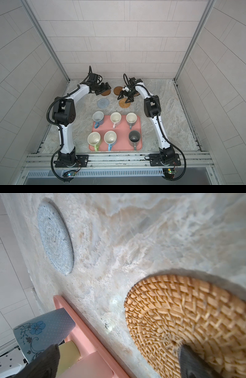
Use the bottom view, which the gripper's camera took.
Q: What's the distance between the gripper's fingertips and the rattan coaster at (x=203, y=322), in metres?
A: 0.06
